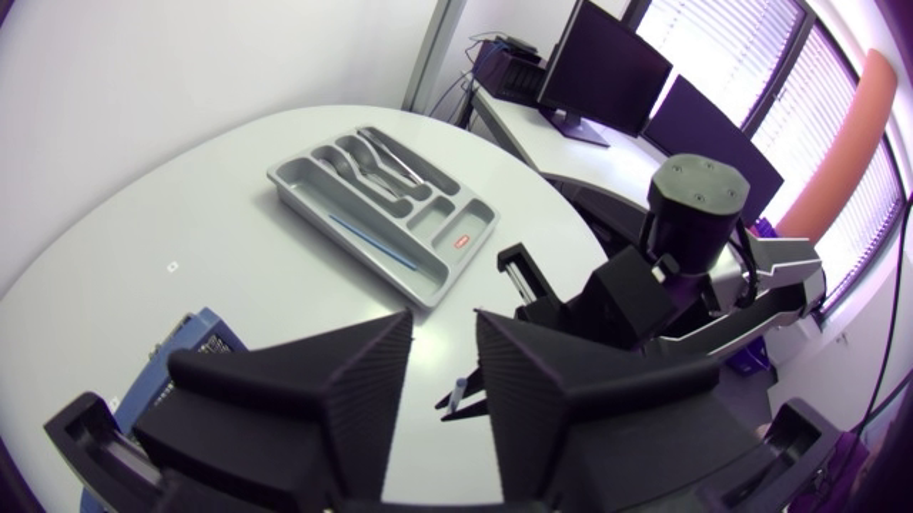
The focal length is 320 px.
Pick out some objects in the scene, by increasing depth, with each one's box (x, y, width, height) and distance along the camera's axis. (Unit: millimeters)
gray cutlery tray: [267, 127, 232, 182]; 561 mm
black computer monitor: [538, 0, 134, 147]; 1040 mm
white desk: [472, 87, 194, 121]; 1239 mm

